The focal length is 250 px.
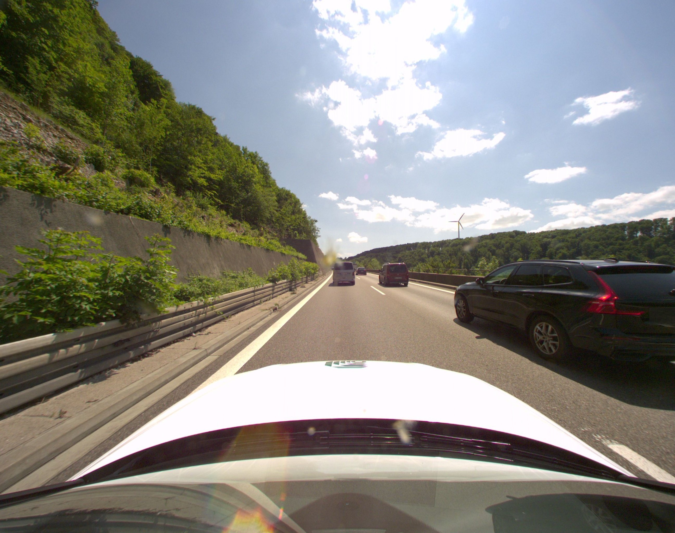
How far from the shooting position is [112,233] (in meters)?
5.86

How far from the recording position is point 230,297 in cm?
715

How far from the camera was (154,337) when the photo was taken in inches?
169

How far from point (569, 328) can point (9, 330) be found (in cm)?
712

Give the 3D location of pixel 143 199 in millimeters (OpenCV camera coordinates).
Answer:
(-6280, -2060, 7994)

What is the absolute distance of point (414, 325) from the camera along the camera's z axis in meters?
6.57

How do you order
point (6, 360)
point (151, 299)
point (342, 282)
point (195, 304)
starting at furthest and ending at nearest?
point (342, 282)
point (195, 304)
point (151, 299)
point (6, 360)

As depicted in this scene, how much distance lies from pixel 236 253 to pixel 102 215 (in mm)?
7016

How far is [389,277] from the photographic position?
18.9 meters

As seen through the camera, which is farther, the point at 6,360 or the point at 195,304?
the point at 195,304

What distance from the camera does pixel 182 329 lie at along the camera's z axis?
5.00 metres

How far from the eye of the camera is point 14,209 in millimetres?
4128

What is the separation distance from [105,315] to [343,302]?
811 cm

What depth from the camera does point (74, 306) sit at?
128 inches

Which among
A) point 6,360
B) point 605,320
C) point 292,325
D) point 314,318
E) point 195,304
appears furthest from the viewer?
point 314,318

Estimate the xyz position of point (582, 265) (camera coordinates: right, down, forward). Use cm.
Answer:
(354, 1, 373)

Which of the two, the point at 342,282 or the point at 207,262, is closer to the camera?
the point at 207,262

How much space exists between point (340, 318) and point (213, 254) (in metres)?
6.19

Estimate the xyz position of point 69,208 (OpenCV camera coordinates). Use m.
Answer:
(-5.43, -1.11, 5.04)

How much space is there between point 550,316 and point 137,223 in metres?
9.35

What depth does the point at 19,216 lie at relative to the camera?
164 inches

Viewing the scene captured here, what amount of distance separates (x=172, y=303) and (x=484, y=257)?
2335 cm

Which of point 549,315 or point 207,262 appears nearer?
point 549,315
